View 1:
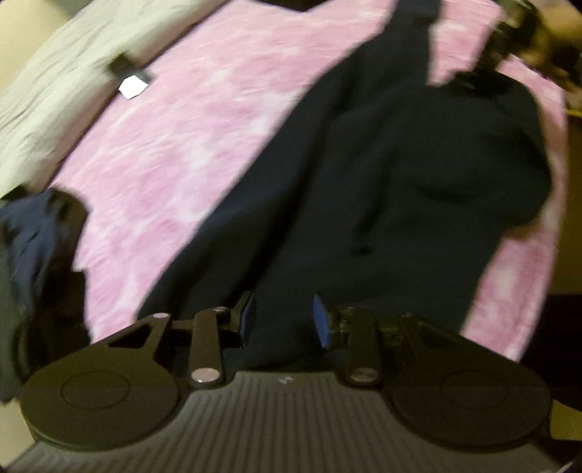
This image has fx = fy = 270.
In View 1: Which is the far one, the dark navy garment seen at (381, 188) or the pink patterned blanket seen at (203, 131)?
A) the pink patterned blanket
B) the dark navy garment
A
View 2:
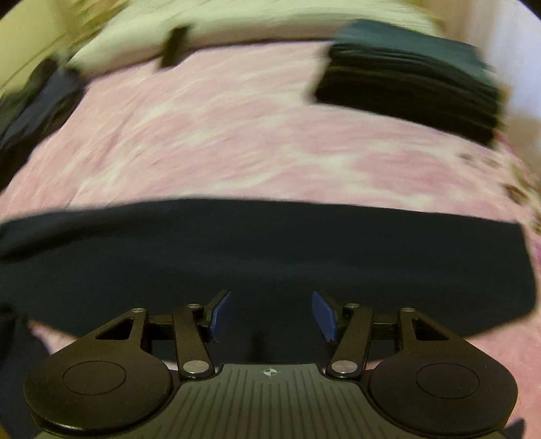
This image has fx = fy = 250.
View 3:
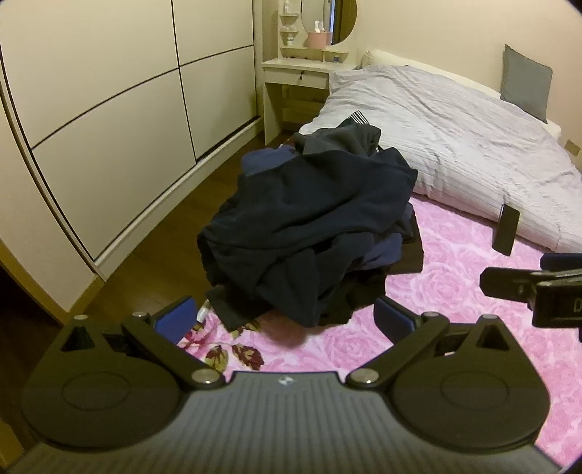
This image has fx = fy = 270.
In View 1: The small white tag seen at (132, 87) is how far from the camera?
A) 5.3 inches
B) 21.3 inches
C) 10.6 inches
B
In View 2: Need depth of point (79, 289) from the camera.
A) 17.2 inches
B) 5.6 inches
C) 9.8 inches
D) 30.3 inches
C
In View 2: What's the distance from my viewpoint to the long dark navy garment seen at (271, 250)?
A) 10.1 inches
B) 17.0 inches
A
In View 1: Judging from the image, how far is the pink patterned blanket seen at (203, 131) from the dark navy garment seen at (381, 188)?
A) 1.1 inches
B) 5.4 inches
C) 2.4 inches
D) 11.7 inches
D
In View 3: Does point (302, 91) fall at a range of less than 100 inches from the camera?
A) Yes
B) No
A
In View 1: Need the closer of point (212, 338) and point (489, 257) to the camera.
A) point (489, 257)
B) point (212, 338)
B
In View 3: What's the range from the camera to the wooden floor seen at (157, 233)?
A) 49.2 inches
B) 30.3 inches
A
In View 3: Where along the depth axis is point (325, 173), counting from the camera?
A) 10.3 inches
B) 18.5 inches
B
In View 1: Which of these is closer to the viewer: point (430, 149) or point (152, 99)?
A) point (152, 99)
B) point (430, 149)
B
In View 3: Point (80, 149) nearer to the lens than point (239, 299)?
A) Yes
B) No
B
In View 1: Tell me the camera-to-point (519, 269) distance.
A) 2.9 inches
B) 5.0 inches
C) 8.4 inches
C
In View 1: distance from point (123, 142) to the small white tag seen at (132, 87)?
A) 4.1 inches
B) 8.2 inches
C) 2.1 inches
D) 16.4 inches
B
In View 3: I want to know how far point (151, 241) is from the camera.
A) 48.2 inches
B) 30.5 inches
A
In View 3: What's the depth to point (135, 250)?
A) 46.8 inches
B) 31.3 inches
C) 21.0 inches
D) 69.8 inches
A
